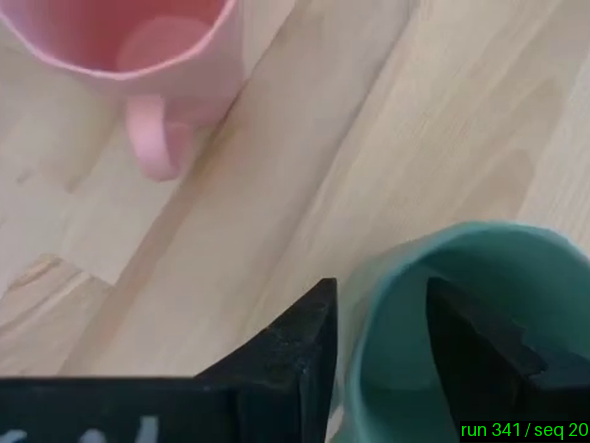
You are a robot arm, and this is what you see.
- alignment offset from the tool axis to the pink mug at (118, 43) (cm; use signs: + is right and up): [-13.7, 7.2]
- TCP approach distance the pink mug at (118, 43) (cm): 14.2
